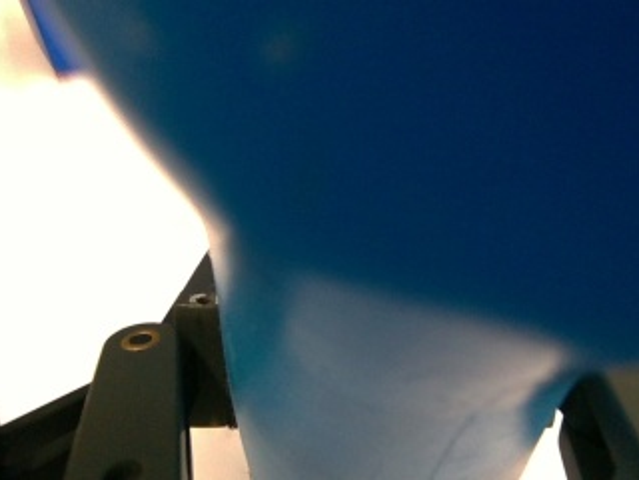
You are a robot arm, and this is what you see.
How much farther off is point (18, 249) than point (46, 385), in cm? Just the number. 4.4
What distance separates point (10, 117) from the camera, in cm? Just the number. 27.4
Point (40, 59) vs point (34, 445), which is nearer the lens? point (34, 445)
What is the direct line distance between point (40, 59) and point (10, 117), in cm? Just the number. 8.7
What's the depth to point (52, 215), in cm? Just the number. 21.4
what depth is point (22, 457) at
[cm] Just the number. 6.2
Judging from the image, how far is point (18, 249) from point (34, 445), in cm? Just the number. 16.7
